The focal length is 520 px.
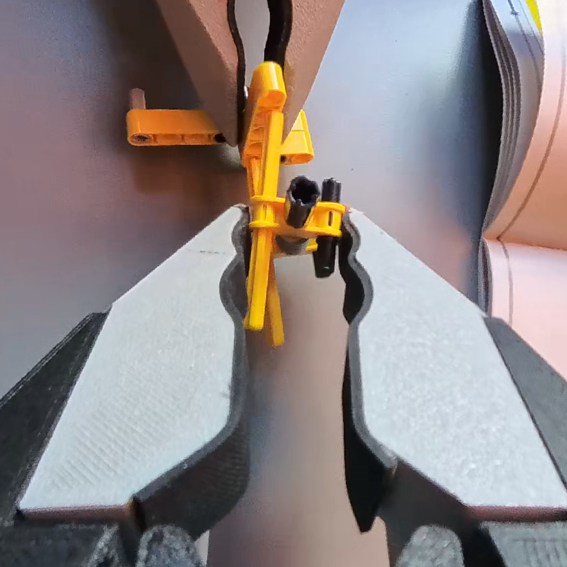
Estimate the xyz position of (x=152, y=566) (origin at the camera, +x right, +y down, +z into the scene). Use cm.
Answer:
(-1.4, 3.1, 5.9)

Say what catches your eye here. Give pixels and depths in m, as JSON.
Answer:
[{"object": "yellow cross beam", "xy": [172, 129], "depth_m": 0.152}, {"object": "yellow axle assembly", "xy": [299, 216], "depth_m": 0.115}]

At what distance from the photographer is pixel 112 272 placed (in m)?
0.156

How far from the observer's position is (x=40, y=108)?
6.44 inches

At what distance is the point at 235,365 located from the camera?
0.285ft

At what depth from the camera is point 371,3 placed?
194mm

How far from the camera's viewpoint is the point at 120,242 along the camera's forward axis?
0.158m

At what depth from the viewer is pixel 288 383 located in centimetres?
15.7

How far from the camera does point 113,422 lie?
76mm

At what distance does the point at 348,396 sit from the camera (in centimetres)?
8.2
